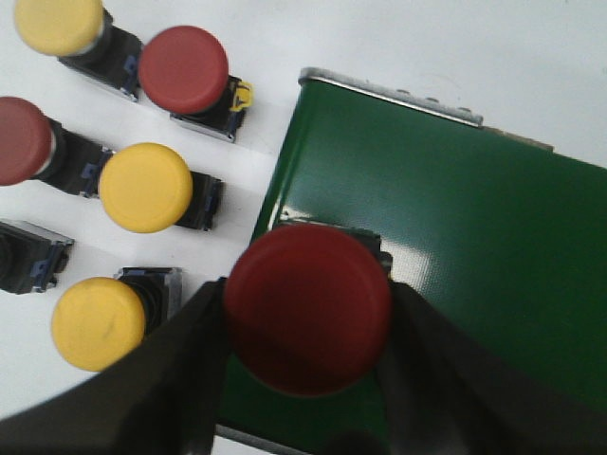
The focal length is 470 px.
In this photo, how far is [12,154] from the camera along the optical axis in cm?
19.8

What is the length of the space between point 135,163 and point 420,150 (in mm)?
122

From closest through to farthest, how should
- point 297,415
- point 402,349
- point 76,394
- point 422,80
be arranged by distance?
1. point 76,394
2. point 402,349
3. point 297,415
4. point 422,80

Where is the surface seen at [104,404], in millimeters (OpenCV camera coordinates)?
(-26, 26, 62)

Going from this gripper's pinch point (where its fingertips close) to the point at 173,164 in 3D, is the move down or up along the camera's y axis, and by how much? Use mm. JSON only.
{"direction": "up", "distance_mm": 51}

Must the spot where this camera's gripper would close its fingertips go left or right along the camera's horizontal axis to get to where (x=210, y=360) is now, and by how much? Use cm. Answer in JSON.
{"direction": "left", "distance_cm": 1.8}

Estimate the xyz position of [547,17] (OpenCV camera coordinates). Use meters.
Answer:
(0.145, -0.113, 0.280)

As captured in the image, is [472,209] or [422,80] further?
[422,80]

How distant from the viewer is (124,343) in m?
0.194

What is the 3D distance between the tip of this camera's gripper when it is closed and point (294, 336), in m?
0.013

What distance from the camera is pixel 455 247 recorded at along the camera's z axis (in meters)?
0.199

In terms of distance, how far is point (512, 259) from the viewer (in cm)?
19.9

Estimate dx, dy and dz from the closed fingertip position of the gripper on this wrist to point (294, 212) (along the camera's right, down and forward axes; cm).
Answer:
(-0.4, -3.1, 8.5)

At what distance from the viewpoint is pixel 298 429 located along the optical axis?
7.64 inches

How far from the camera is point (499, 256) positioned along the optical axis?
199mm

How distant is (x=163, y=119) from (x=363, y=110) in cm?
13.1

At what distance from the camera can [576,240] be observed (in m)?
0.199

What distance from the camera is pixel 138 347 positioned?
0.081 m

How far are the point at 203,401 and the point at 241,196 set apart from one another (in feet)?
0.630

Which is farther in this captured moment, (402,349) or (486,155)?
(486,155)

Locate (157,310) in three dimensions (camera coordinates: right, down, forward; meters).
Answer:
(-0.073, 0.051, 0.234)

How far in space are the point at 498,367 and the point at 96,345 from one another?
0.555 ft

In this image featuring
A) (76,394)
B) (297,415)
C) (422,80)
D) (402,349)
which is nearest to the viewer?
(76,394)

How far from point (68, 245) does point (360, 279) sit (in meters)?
0.222

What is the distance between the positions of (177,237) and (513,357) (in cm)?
18.3

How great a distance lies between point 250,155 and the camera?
274 mm
